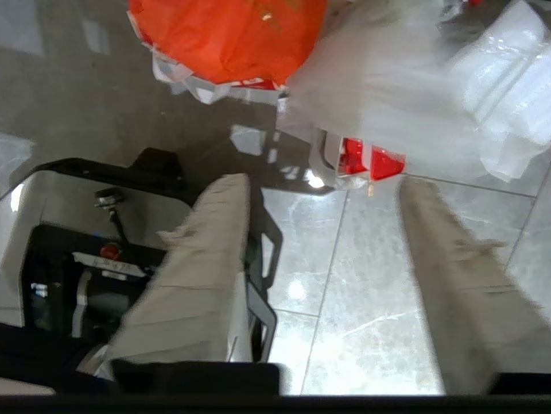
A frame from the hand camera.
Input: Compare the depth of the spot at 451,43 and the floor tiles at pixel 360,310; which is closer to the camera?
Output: spot at 451,43
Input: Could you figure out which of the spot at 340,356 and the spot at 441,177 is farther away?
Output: spot at 340,356
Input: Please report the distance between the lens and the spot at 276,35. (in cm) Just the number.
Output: 46.3
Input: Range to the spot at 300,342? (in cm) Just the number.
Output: 95.8
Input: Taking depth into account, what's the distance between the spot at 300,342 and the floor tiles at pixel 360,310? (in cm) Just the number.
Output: 18.3
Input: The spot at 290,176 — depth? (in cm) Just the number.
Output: 80.8
